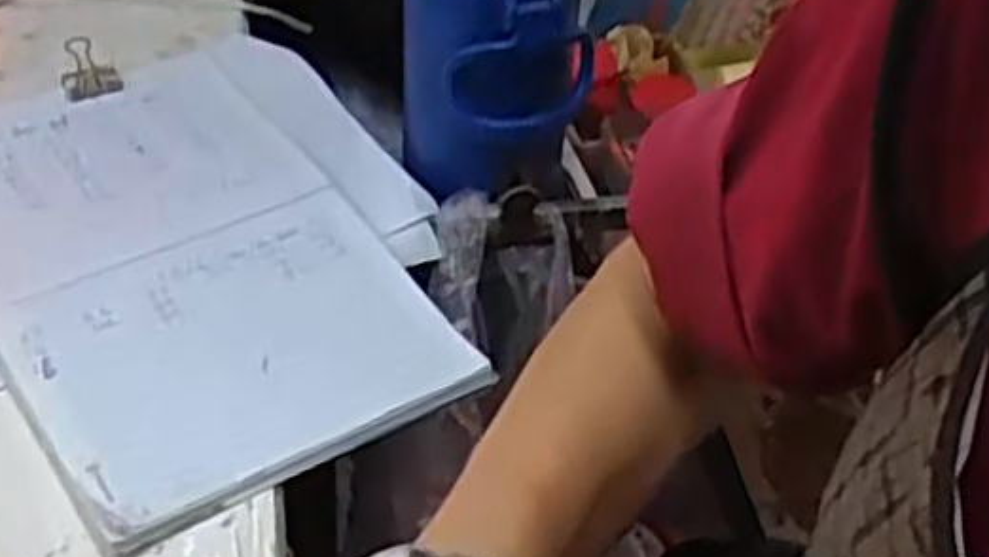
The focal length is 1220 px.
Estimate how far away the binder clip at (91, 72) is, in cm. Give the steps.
Edge pixels: (81, 35), (81, 101)
True size ≈ 4.0 cm
Size in pixels = 101 − 35 = 66 px
Distance from the camera = focal length × true size ÷ size in pixels = 1220 × 4.0 ÷ 66 = 73.9 cm
